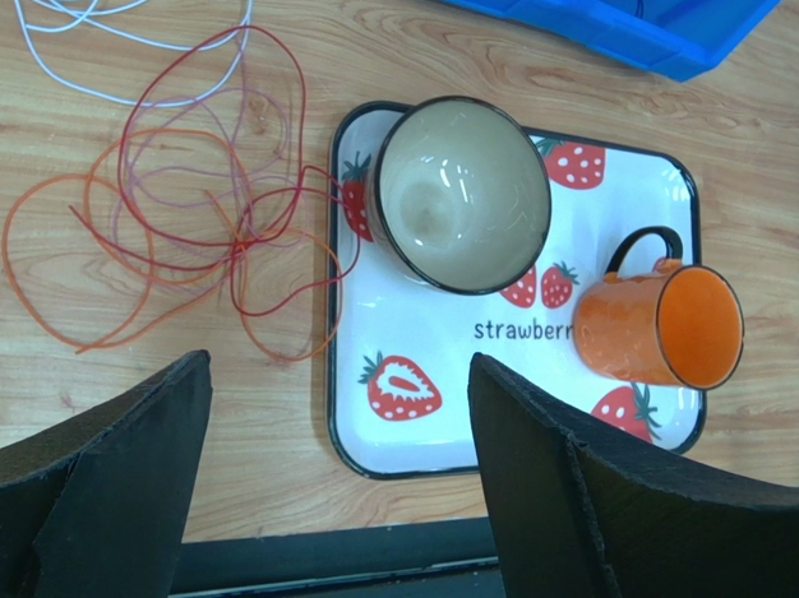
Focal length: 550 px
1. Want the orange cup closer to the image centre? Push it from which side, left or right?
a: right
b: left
a
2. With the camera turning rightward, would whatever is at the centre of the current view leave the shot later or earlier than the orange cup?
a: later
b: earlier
b
